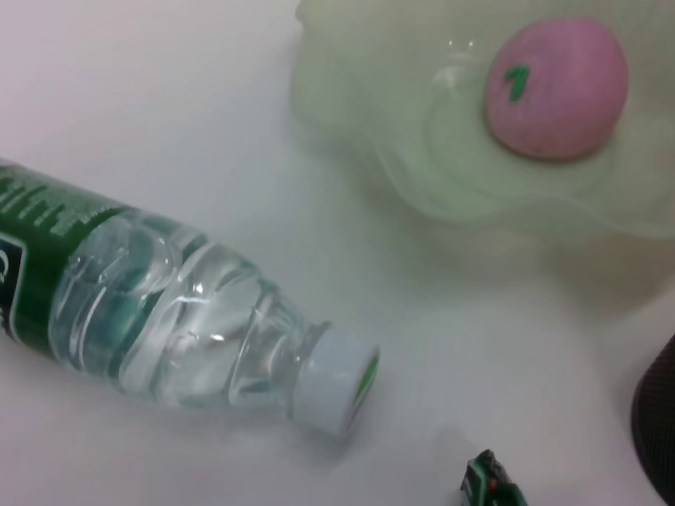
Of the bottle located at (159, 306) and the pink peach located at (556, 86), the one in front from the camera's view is the bottle.
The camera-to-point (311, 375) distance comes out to 19.3 centimeters.
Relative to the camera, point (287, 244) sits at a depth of 27.8 centimeters.
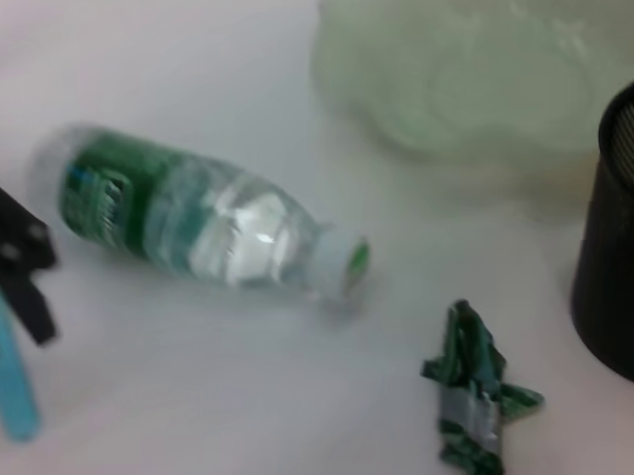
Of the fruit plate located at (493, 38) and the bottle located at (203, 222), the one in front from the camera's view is the bottle.
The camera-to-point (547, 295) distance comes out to 34.0 centimeters.
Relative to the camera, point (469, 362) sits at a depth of 30.0 centimeters.
